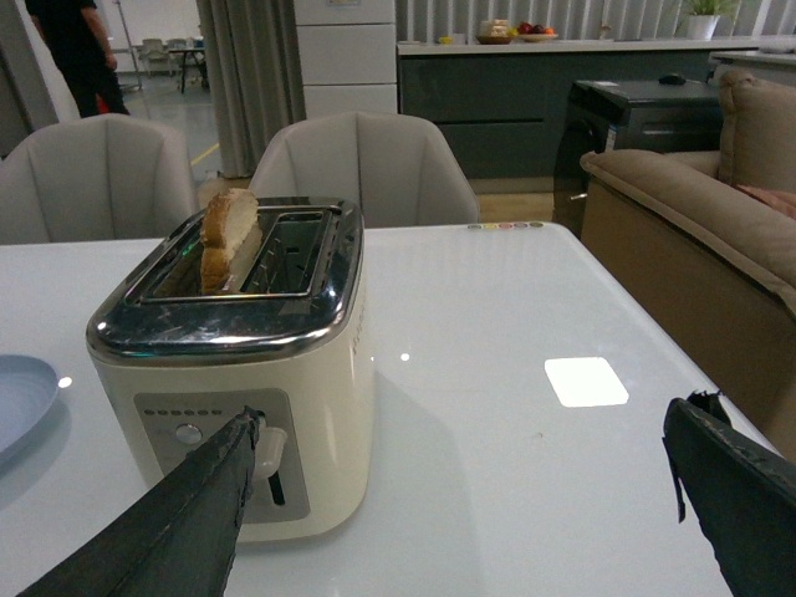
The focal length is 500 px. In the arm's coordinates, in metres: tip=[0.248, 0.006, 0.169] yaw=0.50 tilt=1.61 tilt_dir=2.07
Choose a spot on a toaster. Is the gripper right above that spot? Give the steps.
Toaster: pixel (183, 357)
Going straight down, the gripper lands: below the image
Error right in the image ≈ -0.121 m
Error up in the image ≈ 0.132 m
Image right, in the arm's axes = (cos(yaw), sin(yaw)) = (cos(0.50), sin(0.50)) = (0.878, 0.479)
Image up, in the arm's axes = (-sin(yaw), cos(yaw)) = (-0.479, 0.878)
Move = error right × image right + error up × image up = -0.121 × (0.878, 0.479) + 0.132 × (-0.479, 0.878) = (-0.169, 0.058) m
New position = tip + move = (0.248, 0.006) + (-0.169, 0.058) = (0.079, 0.064) m
Distance to move = √((-0.169)² + 0.058²) = 0.179 m
Lined up (within 0.02 m)? 0.179 ≥ 0.02, so no
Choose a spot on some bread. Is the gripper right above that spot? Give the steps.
Bread: pixel (230, 226)
Going straight down, the gripper lands: below the image
Error right in the image ≈ -0.126 m
Error up in the image ≈ 0.243 m
Image right, in the arm's axes = (cos(yaw), sin(yaw)) = (cos(0.50), sin(0.50)) = (0.878, 0.479)
Image up, in the arm's axes = (-sin(yaw), cos(yaw)) = (-0.479, 0.878)
Move = error right × image right + error up × image up = -0.126 × (0.878, 0.479) + 0.243 × (-0.479, 0.878) = (-0.227, 0.153) m
New position = tip + move = (0.248, 0.006) + (-0.227, 0.153) = (0.021, 0.159) m
Distance to move = √((-0.227)² + 0.153²) = 0.274 m
Lined up (within 0.02 m)? 0.274 ≥ 0.02, so no
